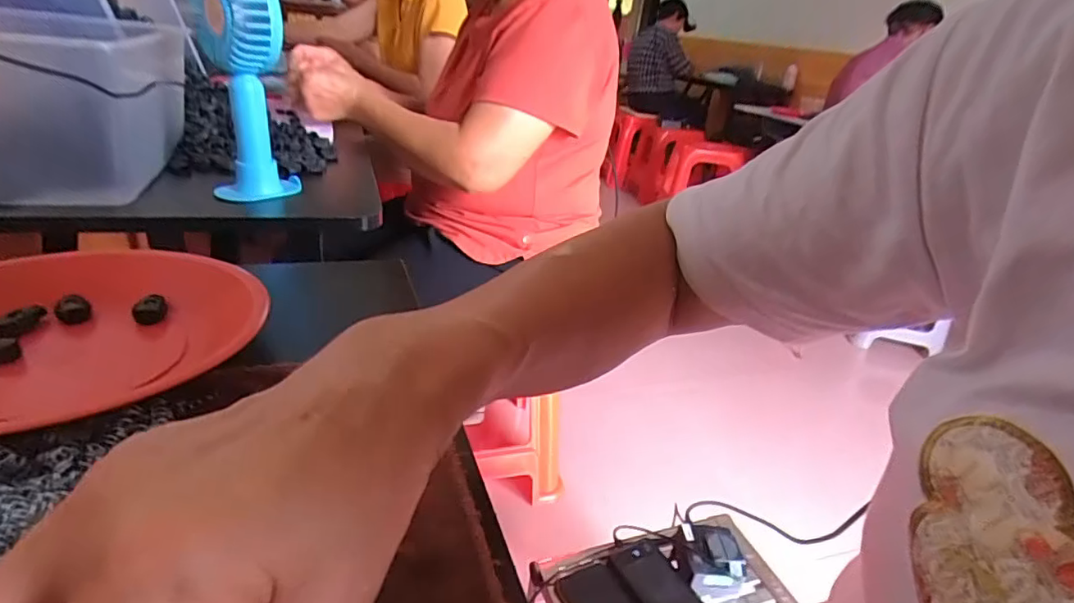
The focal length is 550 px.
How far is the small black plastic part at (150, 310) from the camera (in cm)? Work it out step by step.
Opposite edges: (131, 310), (169, 310)
Real span ≈ 2.3 cm
Span in pixels = 169 - 131 = 38 px
Depth = focal length * real span / span in pixels = 550 * 2.3 / 38 = 33.3 cm
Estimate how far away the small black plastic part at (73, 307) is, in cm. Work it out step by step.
Opposite edges: (53, 310), (92, 310)
Real span ≈ 2.3 cm
Span in pixels = 92 - 53 = 39 px
Depth = focal length * real span / span in pixels = 550 * 2.3 / 39 = 32.4 cm
